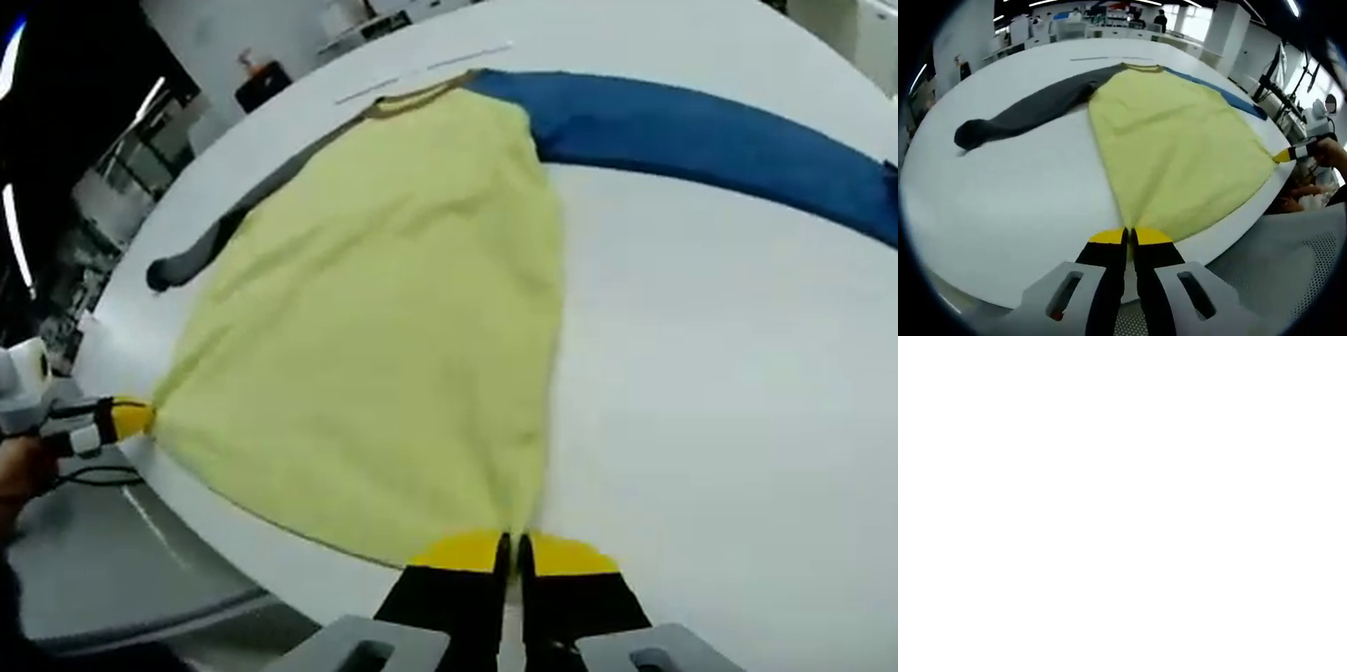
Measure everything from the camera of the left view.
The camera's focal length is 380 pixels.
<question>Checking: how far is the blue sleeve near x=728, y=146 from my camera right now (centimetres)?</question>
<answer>16.3 cm</answer>
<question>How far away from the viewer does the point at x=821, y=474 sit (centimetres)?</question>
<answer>7.9 cm</answer>
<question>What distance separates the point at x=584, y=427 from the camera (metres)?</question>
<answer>0.133 m</answer>
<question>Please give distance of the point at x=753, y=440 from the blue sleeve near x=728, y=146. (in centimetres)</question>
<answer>17.8 cm</answer>
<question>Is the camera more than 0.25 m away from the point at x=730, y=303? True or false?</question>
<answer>False</answer>
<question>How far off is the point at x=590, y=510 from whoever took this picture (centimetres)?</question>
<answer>11.7 cm</answer>
